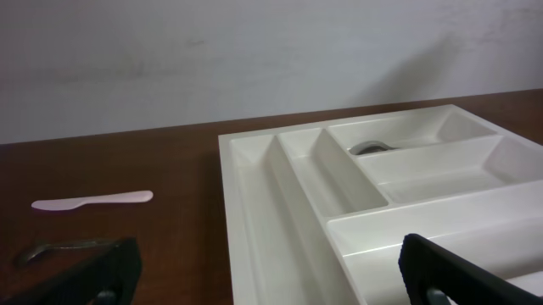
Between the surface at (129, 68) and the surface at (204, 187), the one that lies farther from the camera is the surface at (129, 68).
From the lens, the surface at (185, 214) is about 36 centimeters away.
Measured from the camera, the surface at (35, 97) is 53 centimeters away.
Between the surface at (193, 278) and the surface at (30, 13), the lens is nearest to the surface at (193, 278).
